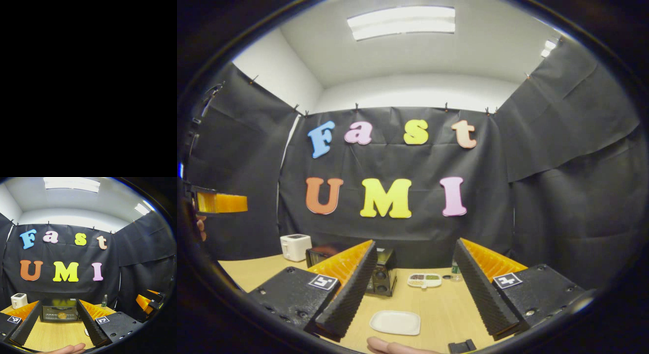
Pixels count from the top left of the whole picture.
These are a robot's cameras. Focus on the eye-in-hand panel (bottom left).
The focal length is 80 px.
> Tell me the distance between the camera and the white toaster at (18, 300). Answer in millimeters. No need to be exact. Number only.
387
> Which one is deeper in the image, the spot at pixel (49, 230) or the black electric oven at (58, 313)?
spot at pixel (49, 230)
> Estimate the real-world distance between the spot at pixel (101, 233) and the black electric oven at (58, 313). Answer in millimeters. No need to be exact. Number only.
1386
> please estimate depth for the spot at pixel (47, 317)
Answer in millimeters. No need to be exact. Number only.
378
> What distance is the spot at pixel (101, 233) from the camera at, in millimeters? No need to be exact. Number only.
1275
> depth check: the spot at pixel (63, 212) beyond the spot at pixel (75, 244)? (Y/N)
Y
